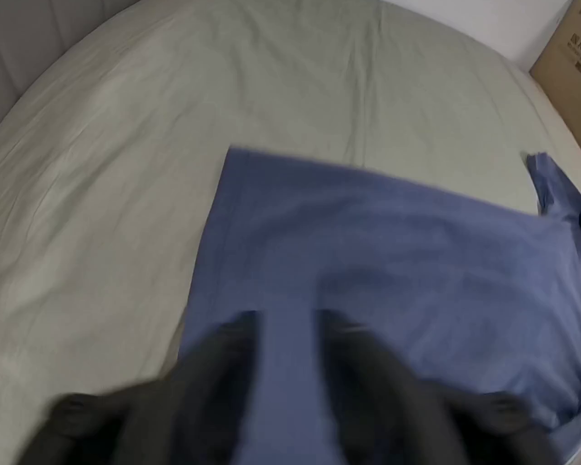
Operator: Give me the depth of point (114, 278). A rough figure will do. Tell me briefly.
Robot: Depth: 0.16 meters.
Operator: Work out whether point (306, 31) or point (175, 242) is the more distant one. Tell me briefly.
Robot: Farther: point (306, 31)
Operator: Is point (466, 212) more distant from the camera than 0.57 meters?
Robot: No
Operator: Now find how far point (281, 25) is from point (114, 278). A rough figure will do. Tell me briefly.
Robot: Around 0.45 meters.
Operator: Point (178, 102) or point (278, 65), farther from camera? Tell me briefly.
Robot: I'd go with point (278, 65).
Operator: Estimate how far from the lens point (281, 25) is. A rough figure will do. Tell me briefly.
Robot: About 0.35 meters.
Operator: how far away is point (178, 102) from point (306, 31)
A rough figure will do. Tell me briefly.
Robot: roughly 0.27 meters
